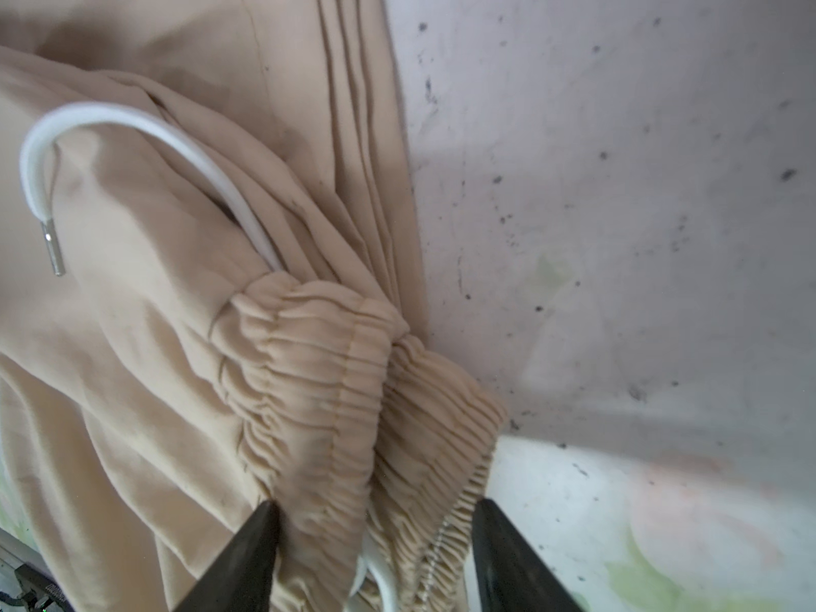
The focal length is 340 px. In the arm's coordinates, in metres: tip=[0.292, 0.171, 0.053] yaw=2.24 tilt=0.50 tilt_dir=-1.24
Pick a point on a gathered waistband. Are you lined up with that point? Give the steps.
Gathered waistband: at (319, 381)
Spot straight below the gripper: (371, 519)
Offset right in the image ≈ -0.012 m
Offset up in the image ≈ 0.039 m
Image right, in the arm's axes = (cos(yaw), sin(yaw)) = (cos(2.24), sin(2.24)) = (-0.620, 0.784)
Image up, in the arm's axes = (-sin(yaw), cos(yaw)) = (-0.784, -0.620)
Move = offset right × image right + offset up × image up = -0.012 × (-0.620, 0.784) + 0.039 × (-0.784, -0.620) = (-0.023, -0.034) m
New position = tip + move = (0.292, 0.171) + (-0.023, -0.034) = (0.269, 0.137) m
Distance to move = √((-0.023)² + (-0.034)²) = 0.041 m
Lined up (within 0.02 m)? 0.041 ≥ 0.02, so no
